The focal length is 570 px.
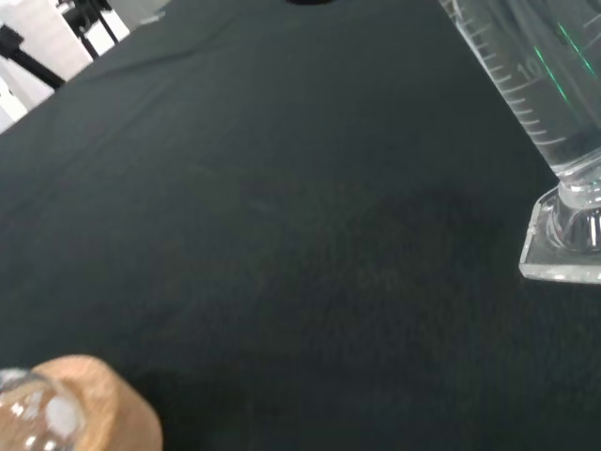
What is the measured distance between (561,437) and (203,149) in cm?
30.3

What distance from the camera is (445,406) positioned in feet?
0.597

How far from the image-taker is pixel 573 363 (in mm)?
176

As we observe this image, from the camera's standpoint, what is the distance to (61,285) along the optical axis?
0.339m

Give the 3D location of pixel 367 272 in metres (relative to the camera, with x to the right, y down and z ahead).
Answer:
(0.027, 0.020, 0.241)

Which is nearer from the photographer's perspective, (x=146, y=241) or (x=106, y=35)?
(x=146, y=241)

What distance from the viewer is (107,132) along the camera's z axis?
0.517 meters

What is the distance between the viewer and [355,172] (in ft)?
0.994

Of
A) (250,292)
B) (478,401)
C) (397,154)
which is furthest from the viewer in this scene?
(397,154)

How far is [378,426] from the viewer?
186 mm

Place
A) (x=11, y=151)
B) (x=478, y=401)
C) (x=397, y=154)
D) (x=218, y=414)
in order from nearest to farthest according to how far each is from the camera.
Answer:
1. (x=478, y=401)
2. (x=218, y=414)
3. (x=397, y=154)
4. (x=11, y=151)

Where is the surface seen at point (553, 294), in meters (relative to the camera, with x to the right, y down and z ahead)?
(0.085, 0.023, 0.197)

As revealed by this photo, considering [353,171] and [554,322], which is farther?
[353,171]

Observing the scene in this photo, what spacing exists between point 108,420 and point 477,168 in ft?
0.609

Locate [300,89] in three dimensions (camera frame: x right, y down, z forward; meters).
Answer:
(-0.002, -0.099, 0.414)

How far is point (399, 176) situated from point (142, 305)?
14.4 centimetres

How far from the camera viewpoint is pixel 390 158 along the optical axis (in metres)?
0.299

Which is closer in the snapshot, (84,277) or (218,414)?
(218,414)

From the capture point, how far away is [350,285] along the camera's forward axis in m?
0.240

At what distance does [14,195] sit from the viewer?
1.603ft

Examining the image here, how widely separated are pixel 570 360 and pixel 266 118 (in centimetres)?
27.4

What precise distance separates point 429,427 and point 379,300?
2.31 inches

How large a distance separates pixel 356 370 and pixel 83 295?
0.598ft
